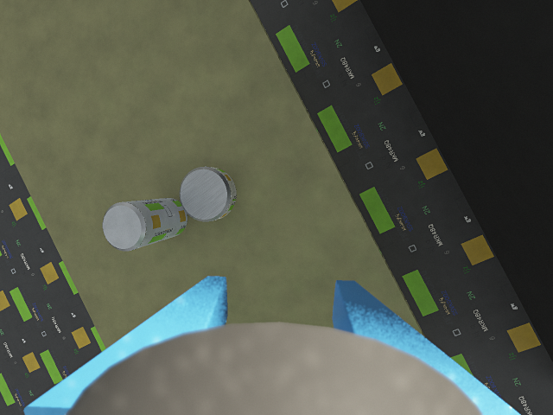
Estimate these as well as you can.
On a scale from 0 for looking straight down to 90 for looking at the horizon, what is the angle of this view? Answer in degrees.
13
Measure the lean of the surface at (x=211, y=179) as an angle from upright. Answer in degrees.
90
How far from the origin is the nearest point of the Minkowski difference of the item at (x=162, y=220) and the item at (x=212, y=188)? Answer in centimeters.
1.1
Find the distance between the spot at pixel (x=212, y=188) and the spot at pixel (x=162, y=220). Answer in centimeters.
8.6
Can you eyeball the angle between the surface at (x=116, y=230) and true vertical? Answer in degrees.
90
